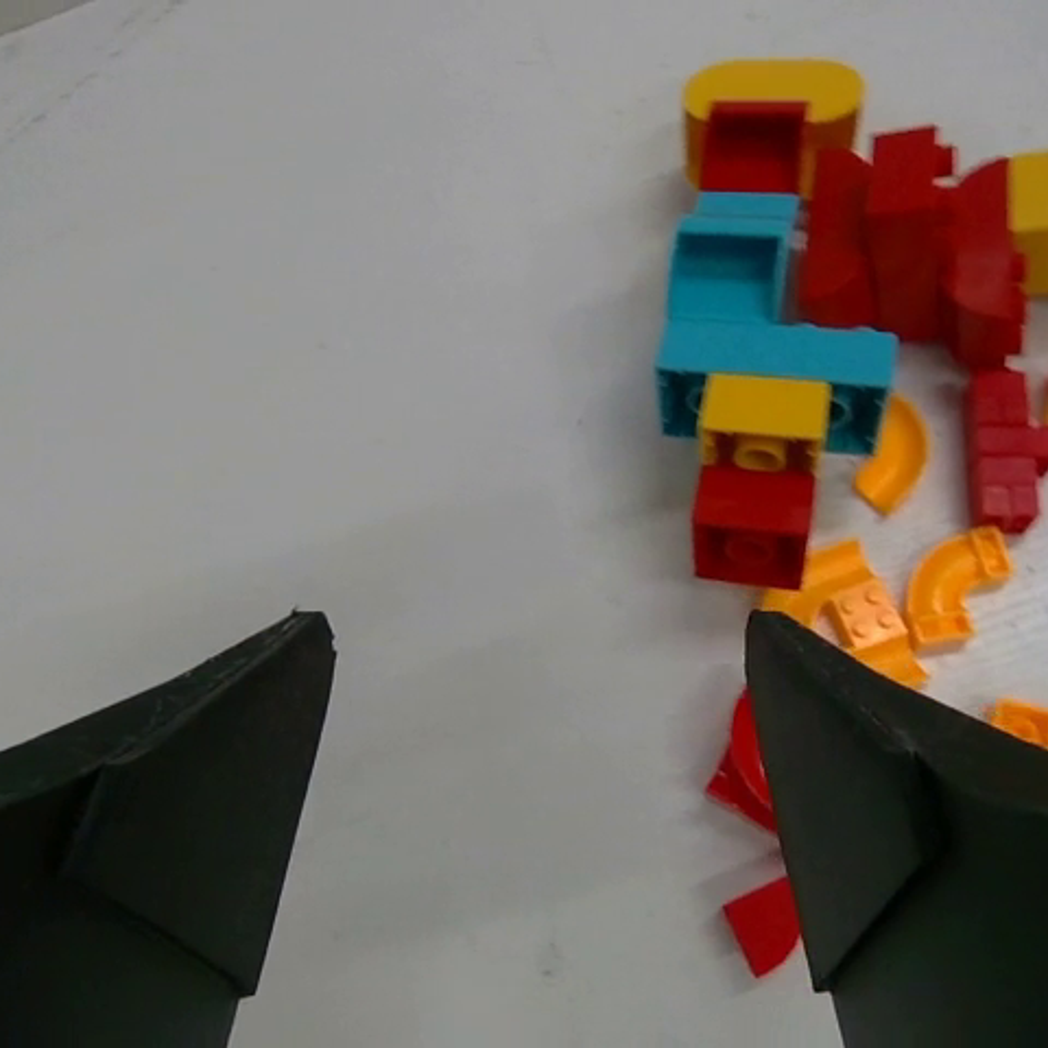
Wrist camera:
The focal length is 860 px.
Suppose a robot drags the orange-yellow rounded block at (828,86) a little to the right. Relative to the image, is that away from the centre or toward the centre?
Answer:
away from the centre
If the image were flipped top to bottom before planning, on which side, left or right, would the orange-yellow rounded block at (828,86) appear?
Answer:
right
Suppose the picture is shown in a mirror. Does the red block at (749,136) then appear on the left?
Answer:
yes
